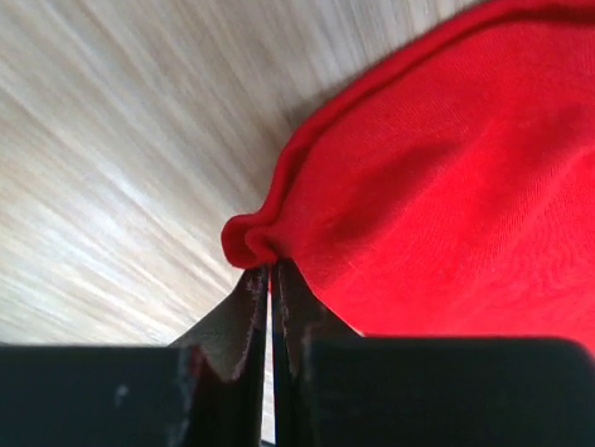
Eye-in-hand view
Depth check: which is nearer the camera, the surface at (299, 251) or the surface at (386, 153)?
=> The surface at (386, 153)
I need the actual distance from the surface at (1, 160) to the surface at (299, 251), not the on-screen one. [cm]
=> 8.1 cm
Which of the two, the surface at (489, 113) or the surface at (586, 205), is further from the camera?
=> The surface at (586, 205)
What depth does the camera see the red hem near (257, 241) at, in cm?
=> 13.3 cm
